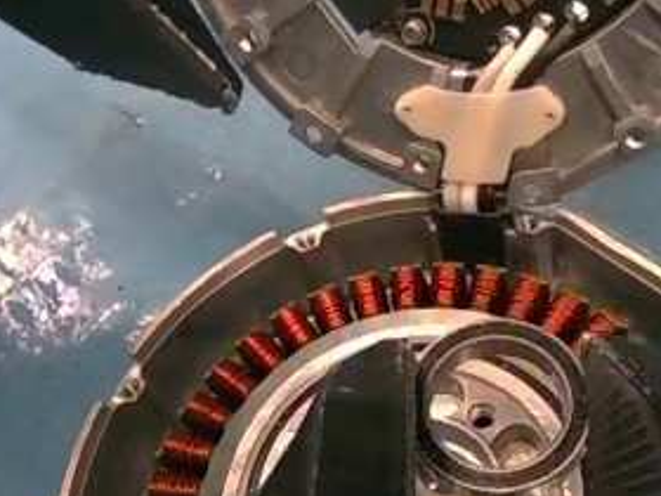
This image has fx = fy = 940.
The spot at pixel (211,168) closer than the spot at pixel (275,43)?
no

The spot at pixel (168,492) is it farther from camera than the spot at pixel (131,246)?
no

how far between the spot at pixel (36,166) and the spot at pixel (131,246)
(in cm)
approximately 3.6 centimetres

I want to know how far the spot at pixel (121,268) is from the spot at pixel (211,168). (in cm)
approximately 2.8 centimetres

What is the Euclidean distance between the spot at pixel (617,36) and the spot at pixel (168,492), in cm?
approximately 8.9 centimetres

